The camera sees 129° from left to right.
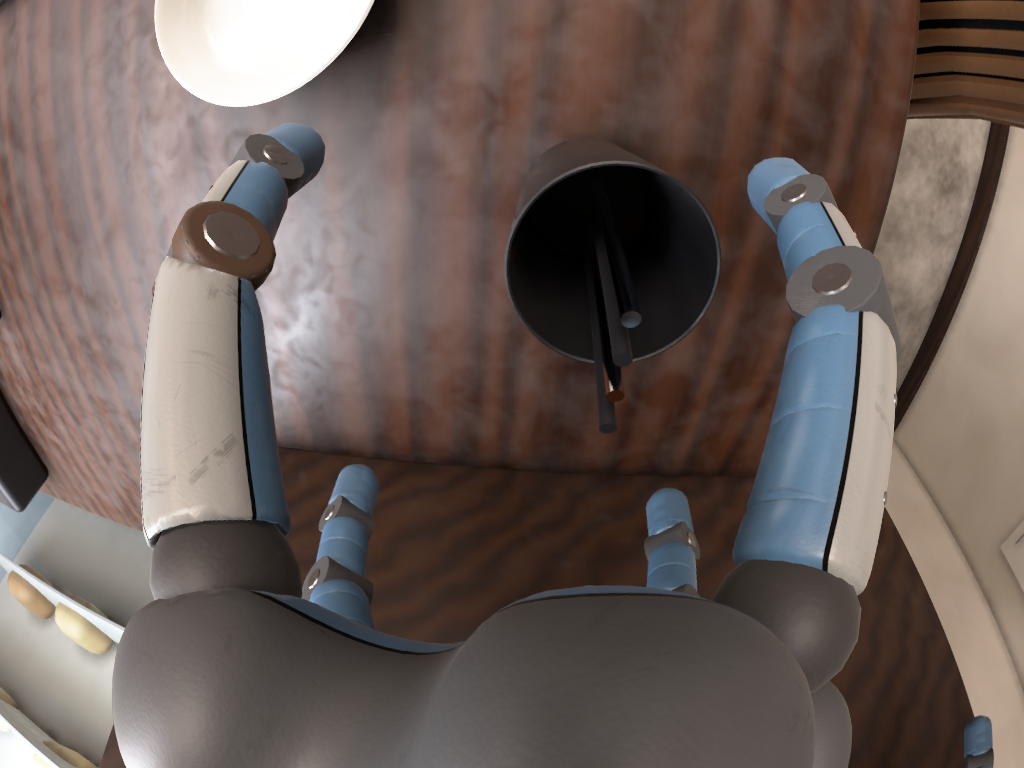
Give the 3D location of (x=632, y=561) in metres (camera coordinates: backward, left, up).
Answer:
(-0.374, -0.107, -0.157)

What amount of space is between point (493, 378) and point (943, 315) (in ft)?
6.33

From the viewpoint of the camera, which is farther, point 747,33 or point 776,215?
point 747,33

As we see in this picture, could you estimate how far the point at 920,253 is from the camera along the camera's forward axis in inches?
45.10

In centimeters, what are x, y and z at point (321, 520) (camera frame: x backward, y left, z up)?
(-19.2, 8.8, -6.3)

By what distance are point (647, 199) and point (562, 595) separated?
0.31m

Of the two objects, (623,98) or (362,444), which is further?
(362,444)

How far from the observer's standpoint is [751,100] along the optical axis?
0.25 metres

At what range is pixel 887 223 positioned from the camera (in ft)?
3.64

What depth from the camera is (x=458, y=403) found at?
0.42 m

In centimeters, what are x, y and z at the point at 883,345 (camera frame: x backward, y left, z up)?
(-5.9, -6.3, 0.7)

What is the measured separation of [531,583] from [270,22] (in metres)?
0.48

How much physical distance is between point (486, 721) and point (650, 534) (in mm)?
193

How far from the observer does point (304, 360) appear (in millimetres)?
404

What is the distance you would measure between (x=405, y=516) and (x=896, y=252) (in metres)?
1.75

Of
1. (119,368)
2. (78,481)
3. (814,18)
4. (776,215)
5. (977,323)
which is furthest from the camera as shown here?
(977,323)

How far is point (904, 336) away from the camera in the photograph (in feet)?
4.42

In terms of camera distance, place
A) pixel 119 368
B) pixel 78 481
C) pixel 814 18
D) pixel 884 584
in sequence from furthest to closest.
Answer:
1. pixel 78 481
2. pixel 119 368
3. pixel 884 584
4. pixel 814 18

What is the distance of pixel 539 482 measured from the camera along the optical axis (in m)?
0.45

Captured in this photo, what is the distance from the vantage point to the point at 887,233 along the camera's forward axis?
113.0cm

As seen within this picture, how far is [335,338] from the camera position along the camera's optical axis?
388 millimetres

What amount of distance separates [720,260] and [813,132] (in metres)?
0.20

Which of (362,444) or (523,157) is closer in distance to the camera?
(523,157)
